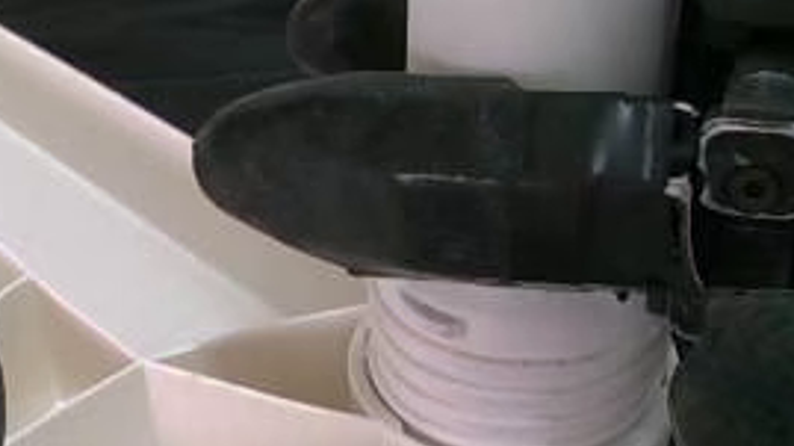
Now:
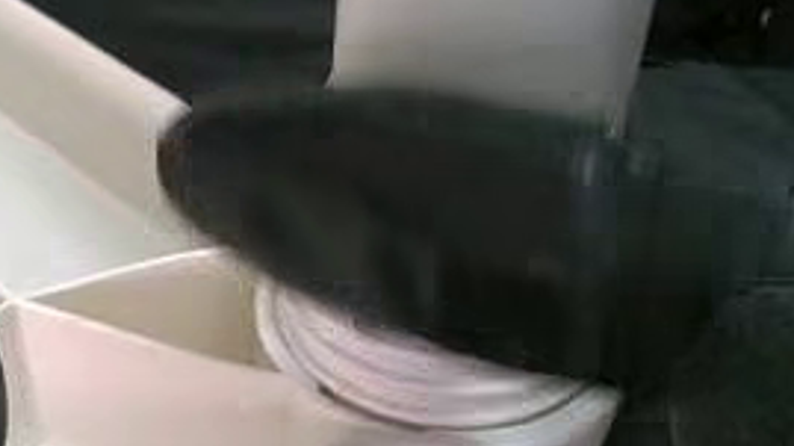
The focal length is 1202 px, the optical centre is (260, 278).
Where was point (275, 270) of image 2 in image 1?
moved
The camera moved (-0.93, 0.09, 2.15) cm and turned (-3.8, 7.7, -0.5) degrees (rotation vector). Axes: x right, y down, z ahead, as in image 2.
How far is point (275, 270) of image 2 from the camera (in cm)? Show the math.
Same point in image 1: it moved, so can't triangulate
Depth ≈ 13.9 cm
